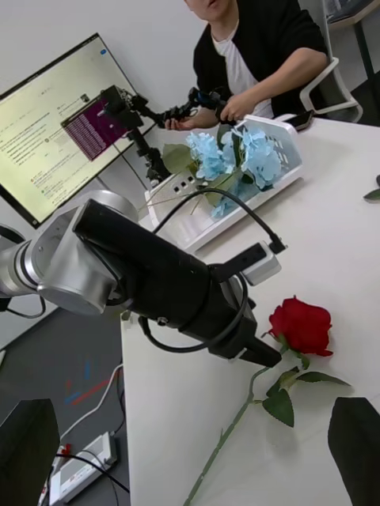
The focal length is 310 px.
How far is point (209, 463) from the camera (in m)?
0.386
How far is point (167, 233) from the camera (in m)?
0.709
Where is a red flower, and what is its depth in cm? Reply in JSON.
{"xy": [302, 327], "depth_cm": 38.1}
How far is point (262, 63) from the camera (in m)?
1.129
